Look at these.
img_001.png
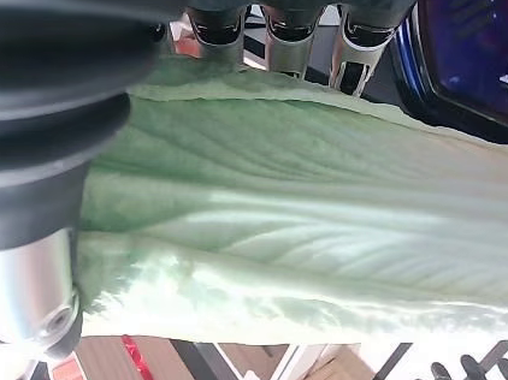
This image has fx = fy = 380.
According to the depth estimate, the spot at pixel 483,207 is 4.8 inches from the camera.
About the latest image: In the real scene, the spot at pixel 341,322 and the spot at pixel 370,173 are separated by 1.8 inches, point to point.
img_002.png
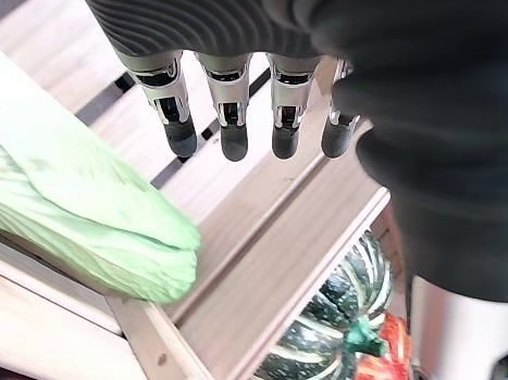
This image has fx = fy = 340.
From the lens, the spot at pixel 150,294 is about 9.2 inches away.
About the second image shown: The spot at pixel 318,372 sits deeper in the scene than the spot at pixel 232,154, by 4.1 inches.
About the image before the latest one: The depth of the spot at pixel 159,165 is 4.0 inches.
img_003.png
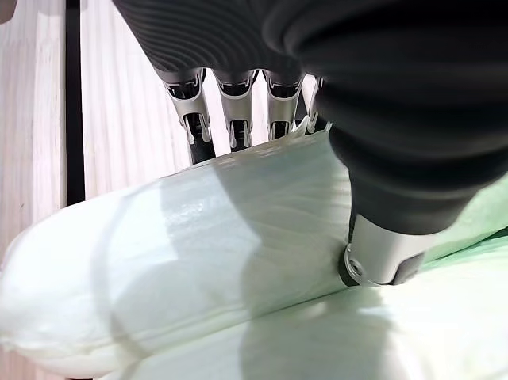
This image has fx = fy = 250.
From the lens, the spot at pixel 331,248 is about 4.2 inches away.
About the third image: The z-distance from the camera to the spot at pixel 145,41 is 3.0 inches.
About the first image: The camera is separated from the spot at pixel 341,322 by 4.4 inches.
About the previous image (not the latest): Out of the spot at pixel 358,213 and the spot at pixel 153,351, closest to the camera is the spot at pixel 153,351.
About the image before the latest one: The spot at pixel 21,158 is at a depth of 6.4 inches.
